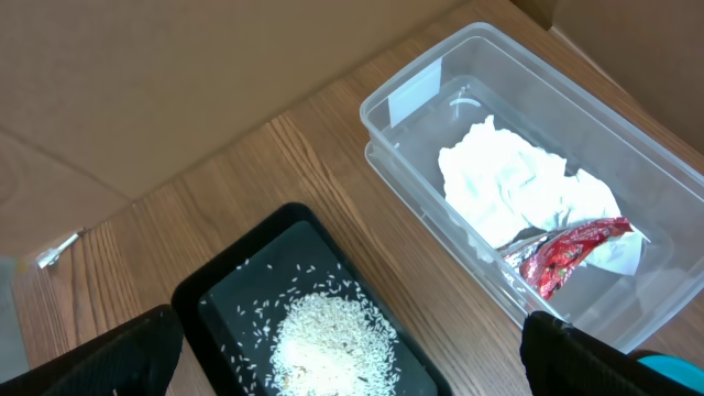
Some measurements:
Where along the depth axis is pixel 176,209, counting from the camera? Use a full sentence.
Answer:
The distance between the lens and pixel 176,209 is 47.2 centimeters.
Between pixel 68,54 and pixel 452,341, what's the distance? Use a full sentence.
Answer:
As the crow flies, pixel 68,54 to pixel 452,341 is 45.1 centimeters.
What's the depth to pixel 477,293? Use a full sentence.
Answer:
Pixel 477,293 is at a depth of 39.5 centimeters.
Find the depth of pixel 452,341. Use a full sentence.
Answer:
In this image, the depth of pixel 452,341 is roughly 38.0 centimeters.
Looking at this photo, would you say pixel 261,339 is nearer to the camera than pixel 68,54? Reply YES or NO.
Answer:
NO
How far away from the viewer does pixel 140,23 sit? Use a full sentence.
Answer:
Pixel 140,23 lies at roughly 31.4 centimeters from the camera.
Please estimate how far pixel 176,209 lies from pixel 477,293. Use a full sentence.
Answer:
Going straight from pixel 176,209 to pixel 477,293 covers 39.1 centimeters.
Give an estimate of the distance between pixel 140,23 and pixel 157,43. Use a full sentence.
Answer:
Pixel 140,23 and pixel 157,43 sit about 2.4 centimeters from each other.
